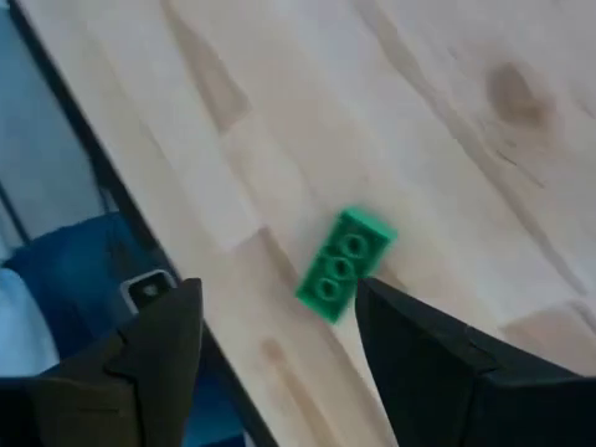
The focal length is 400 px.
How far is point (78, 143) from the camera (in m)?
0.355
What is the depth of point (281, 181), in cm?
26.3
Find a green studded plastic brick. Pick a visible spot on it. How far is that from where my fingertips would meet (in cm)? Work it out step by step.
Where the fingertips would meet: pixel (285, 293), depth ≈ 10.9 cm
Green studded plastic brick: pixel (360, 237), depth ≈ 22.1 cm
Forward = object depth - fingertip depth = 22.1 - 10.9 = 11.2 cm
Right of the fingertips ≈ 5.2 cm
Down from the fingertips ≈ -1.1 cm
Distance = sqrt(forward^2 + right^2 + down^2) = sqrt(11.2^2 + 5.2^2 + (-1.1)^2) = 12.4 cm
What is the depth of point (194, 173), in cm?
29.8
